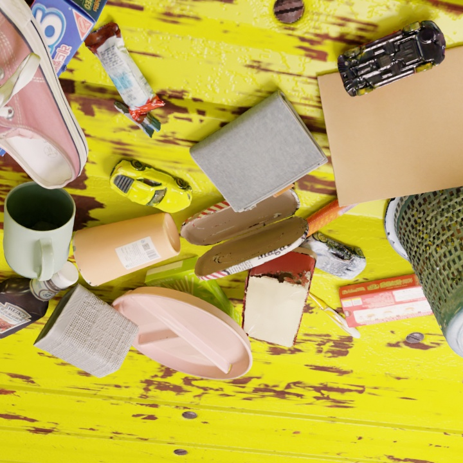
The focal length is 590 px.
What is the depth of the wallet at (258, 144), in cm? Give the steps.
Edge pixels: (213, 184), (305, 125)
True span ≈ 12.7 cm
Span in the image = √((305 − 213)² + (184 − 125)²) = 109 px
Distance = focal length × true span / span in the image = 590 × 12.7 / 109 = 68.7 cm
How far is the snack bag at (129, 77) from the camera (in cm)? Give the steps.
Edge pixels: (98, 28), (148, 112)
True span ≈ 10.1 cm
Span in the image = √((148 − 98)² + (112 − 28)²) = 98 px
Distance = focal length × true span / span in the image = 590 × 10.1 / 98 = 60.8 cm
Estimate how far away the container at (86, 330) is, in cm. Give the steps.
Edge pixels: (53, 312), (126, 356)
True span ≈ 12.5 cm
Span in the image = √((126 − 53)² + (356 − 312)²) = 85 px
Distance = focal length × true span / span in the image = 590 × 12.5 / 85 = 86.8 cm
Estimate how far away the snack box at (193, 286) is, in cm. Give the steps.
Edge pixels: (145, 278), (239, 316)
True span ≈ 15.3 cm
Span in the image = √((239 − 145)² + (316 − 278)²) = 101 px
Distance = focal length × true span / span in the image = 590 × 15.3 / 101 = 89.4 cm
